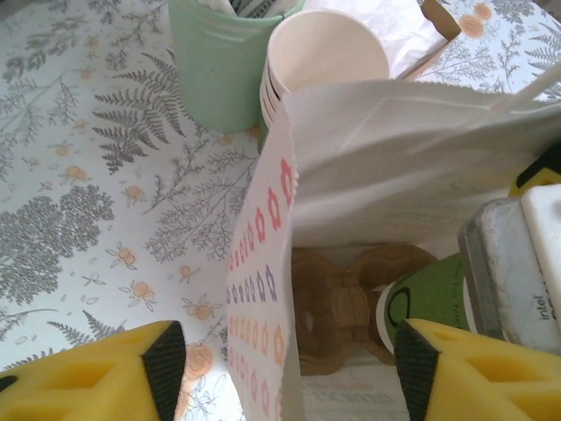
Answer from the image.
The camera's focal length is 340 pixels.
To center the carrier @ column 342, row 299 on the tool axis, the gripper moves 47 millimetres right and 120 millimetres down.
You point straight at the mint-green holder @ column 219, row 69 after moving 55 millimetres left and 54 millimetres up.
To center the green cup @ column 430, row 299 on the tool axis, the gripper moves 79 millimetres right and 53 millimetres down.
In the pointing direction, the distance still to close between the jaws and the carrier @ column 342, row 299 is 157 millimetres.
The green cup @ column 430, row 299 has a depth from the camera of 186 millimetres.
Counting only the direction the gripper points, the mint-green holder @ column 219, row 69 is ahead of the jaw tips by 229 millimetres.
